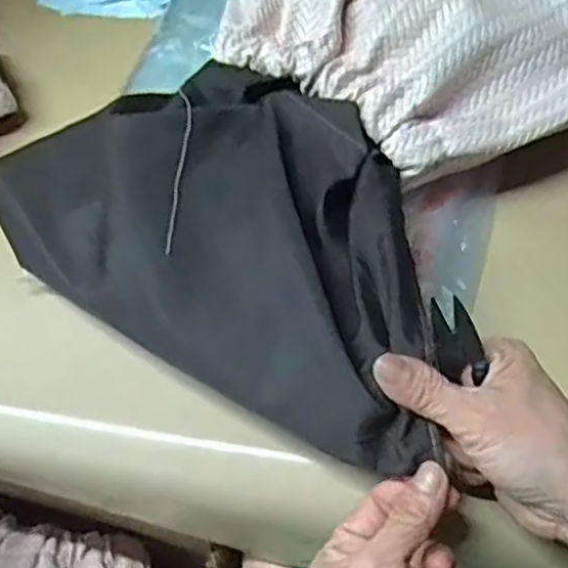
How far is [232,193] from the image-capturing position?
1.325ft

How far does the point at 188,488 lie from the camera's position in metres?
0.42

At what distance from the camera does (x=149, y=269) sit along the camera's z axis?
0.38m

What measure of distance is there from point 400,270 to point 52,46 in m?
0.41

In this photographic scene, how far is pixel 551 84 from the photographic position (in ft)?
1.47

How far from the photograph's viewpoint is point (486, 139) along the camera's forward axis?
0.43 metres

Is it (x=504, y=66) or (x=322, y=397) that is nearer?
(x=322, y=397)

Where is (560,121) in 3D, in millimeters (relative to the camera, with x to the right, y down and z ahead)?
(174, -102, 436)

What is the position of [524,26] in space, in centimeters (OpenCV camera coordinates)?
(16.2, -17.3, 47.1)

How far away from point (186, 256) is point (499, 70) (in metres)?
0.24

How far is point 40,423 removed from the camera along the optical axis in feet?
1.39

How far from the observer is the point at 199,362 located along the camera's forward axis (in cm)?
35.6

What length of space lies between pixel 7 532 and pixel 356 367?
1.591 ft

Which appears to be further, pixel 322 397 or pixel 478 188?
pixel 478 188

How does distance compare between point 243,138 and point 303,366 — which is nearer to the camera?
point 303,366

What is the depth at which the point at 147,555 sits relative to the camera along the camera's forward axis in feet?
2.23

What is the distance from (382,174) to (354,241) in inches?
2.03

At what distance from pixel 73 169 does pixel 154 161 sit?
51mm

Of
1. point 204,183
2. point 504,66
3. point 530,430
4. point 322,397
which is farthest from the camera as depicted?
point 504,66

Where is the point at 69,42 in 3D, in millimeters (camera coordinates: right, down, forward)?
(-177, -201, 624)

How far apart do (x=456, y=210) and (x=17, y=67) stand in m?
0.38

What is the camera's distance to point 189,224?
397 mm

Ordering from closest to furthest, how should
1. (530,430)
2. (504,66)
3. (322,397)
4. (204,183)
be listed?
1. (530,430)
2. (322,397)
3. (204,183)
4. (504,66)
